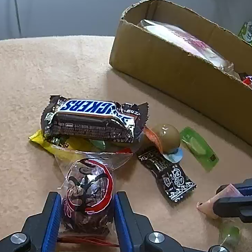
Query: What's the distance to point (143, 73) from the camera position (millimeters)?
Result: I'd estimate 224 mm.
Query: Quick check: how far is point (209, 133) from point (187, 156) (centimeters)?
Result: approx 4.8 cm
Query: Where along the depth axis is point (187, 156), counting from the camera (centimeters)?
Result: The depth is 18.7 cm.
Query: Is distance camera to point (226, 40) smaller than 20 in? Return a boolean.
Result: True
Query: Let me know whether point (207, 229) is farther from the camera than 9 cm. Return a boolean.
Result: True
